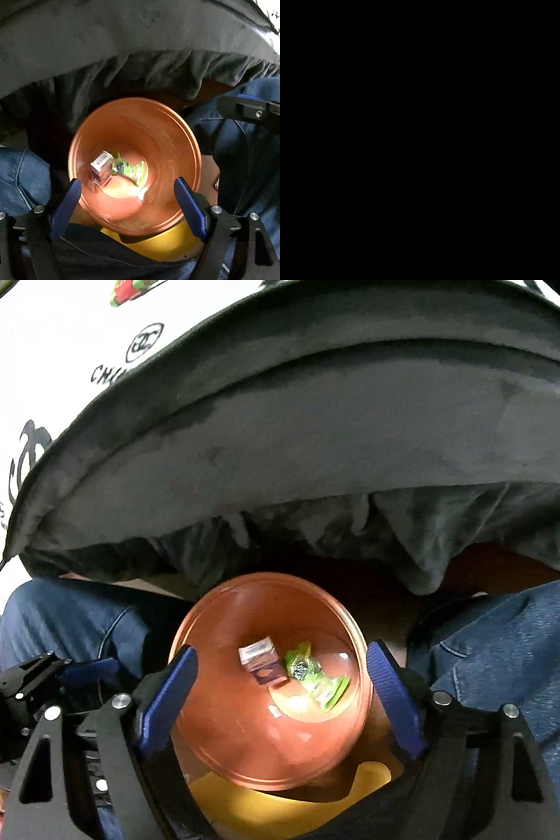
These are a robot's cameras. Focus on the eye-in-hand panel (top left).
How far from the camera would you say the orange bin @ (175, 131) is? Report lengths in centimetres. 29.8 centimetres.
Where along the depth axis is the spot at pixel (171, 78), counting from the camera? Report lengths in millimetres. 278 millimetres.
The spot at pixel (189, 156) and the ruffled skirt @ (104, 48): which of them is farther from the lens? The spot at pixel (189, 156).
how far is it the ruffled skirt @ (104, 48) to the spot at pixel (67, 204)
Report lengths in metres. 0.162 metres.
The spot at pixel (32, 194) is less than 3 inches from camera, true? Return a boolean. False
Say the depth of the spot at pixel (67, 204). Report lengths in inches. 3.3 inches.
